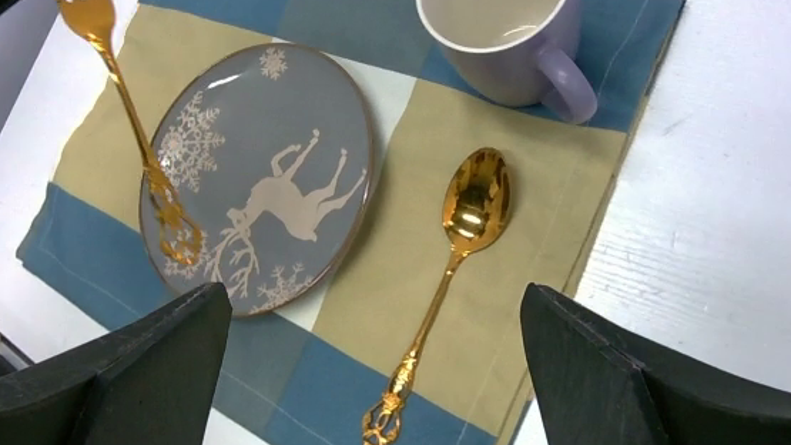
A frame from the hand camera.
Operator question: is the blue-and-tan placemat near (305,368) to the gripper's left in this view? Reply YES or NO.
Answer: YES
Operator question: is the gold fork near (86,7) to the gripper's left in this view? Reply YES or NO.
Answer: YES
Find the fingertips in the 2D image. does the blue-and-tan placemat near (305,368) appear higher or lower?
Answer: lower
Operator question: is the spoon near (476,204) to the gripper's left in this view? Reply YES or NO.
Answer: NO
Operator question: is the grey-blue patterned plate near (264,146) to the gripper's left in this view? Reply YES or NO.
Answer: YES
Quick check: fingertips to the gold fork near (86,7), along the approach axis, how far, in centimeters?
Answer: 19 cm
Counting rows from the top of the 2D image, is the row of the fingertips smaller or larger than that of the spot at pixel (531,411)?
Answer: smaller
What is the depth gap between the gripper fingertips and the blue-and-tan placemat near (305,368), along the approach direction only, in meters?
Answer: 0.09 m
